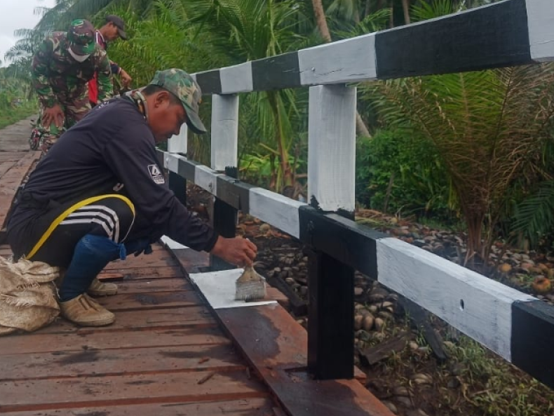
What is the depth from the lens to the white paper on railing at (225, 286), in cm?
317.8
